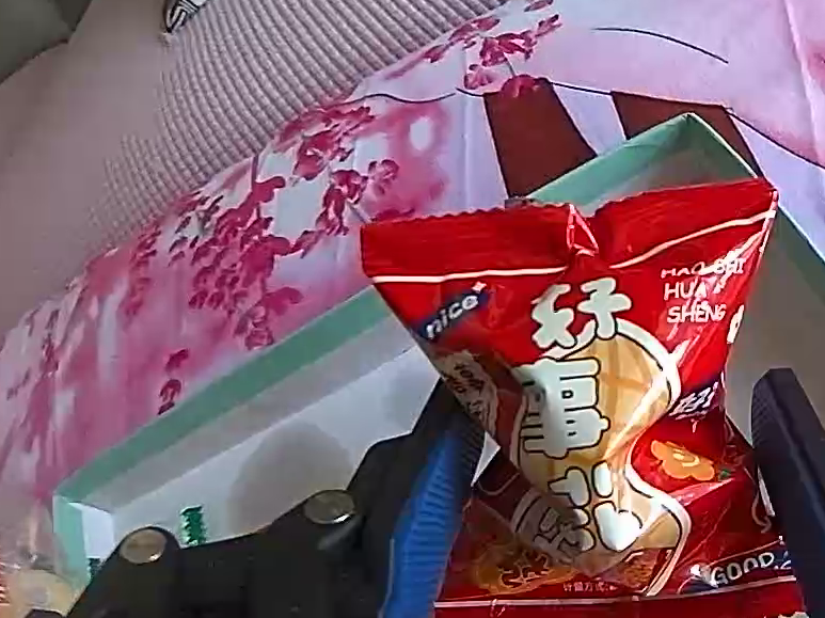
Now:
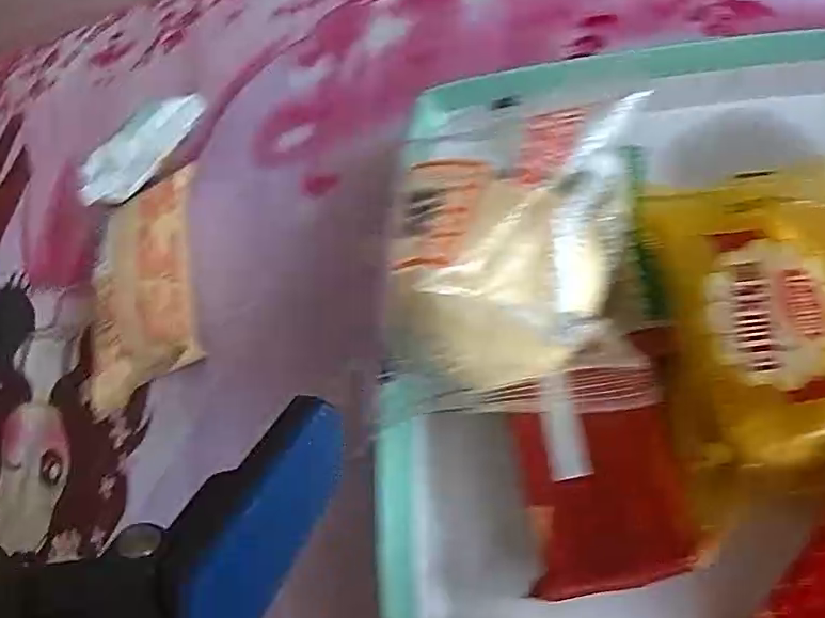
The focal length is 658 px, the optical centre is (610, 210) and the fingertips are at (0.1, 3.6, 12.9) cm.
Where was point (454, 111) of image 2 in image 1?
[84, 499]
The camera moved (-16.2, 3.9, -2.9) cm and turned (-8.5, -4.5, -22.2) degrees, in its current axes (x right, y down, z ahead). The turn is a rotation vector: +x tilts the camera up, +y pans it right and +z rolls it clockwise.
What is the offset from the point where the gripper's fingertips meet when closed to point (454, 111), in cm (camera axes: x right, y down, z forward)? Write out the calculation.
Same point in image 1: (84, 499)
Lens distortion: too large to triangulate
Estimated depth ≈ 23.7 cm
Right of the camera ≈ -5.8 cm
Down from the camera ≈ -3.6 cm
Offset = (right, down, depth) − fingertips = (-5.8, -3.6, 23.7) − (0.1, 3.6, 12.9) = (-5.9, -7.2, 10.8) cm
If I closed now, would that point be between the fingertips? no
